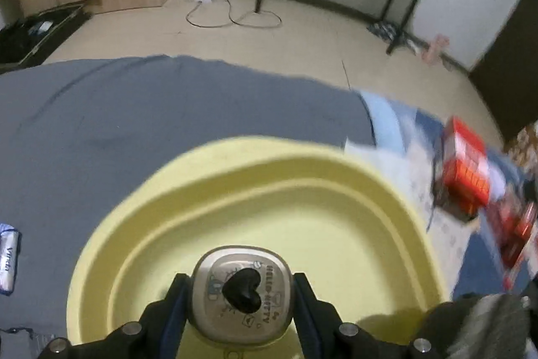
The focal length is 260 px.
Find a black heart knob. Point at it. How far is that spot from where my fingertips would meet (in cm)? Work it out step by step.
Where the fingertips would meet: pixel (239, 283), depth ~ 13.1 cm
Black heart knob: pixel (241, 299), depth ~ 9.4 cm
Ahead = object depth - fingertip depth = 9.4 - 13.1 = -3.7 cm
Right of the fingertips ~ 0.1 cm
Down from the fingertips ~ -0.3 cm
Distance = sqrt(ahead**2 + right**2 + down**2) = sqrt((-3.7)**2 + 0.1**2 + (-0.3)**2) = 3.7 cm
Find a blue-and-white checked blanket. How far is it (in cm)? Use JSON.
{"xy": [401, 123], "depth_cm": 22.3}
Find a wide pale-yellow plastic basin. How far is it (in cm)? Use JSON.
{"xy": [283, 199], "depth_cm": 16.8}
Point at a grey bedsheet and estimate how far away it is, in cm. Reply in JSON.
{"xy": [82, 140], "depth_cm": 18.3}
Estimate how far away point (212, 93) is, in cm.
21.7
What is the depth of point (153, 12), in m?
1.06
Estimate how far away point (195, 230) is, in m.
0.16
